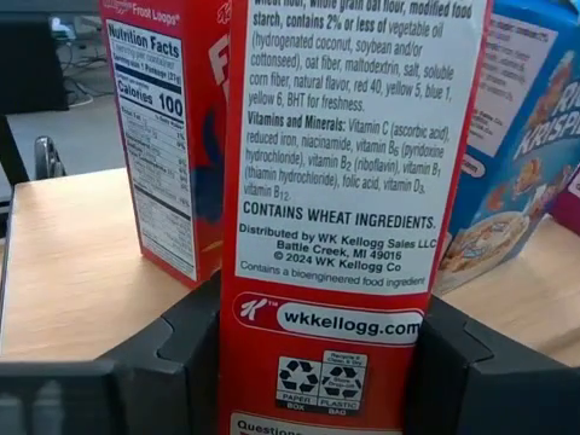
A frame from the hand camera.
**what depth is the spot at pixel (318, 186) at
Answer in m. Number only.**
0.066

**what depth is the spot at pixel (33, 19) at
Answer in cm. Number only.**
203.3

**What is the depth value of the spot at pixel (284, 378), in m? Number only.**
0.075

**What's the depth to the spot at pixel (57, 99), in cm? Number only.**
228.2

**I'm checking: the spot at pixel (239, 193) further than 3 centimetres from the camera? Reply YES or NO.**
YES.

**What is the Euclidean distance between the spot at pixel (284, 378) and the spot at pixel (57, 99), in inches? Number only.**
107.0

